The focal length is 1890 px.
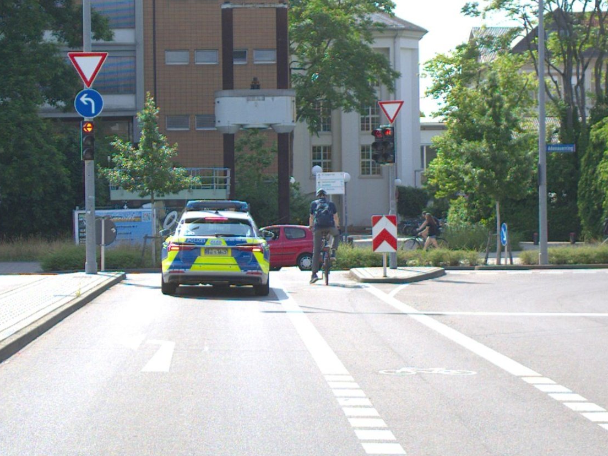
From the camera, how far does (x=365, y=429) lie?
43.9 feet

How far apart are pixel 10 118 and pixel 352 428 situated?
215ft

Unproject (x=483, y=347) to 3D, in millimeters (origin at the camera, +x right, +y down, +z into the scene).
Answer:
(1992, 1321, 21113)

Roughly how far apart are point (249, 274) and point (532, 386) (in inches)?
604

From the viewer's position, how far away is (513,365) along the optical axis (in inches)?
736

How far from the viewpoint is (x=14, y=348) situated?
1831 centimetres

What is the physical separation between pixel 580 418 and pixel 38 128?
211ft

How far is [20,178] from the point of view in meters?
77.7

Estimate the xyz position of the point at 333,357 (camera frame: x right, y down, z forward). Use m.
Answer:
(0.30, 1.33, 19.51)

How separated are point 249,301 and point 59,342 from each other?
9356mm

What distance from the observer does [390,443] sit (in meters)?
12.6

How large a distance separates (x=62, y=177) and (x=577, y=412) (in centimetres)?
6583

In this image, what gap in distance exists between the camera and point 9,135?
253 feet

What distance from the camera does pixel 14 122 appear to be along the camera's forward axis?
77.6 meters

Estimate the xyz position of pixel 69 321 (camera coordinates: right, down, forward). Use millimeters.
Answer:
(-2907, 1156, 23249)

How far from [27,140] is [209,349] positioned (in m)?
58.3

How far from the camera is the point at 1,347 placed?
18.1 meters

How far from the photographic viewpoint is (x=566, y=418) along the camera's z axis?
14265mm
